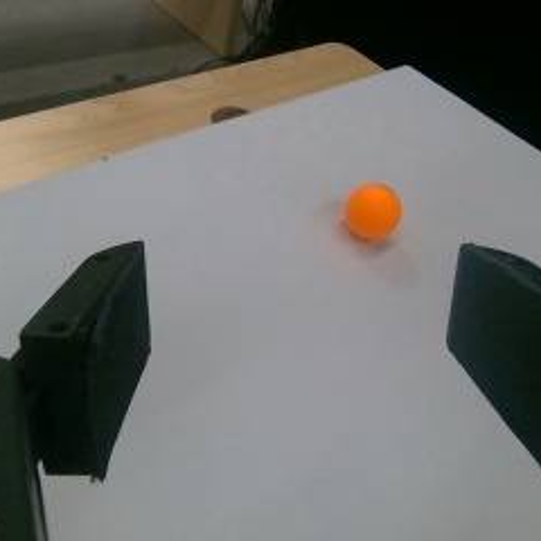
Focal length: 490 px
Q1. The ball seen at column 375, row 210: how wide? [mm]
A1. 40 millimetres

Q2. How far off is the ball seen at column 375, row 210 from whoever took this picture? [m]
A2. 0.344 metres

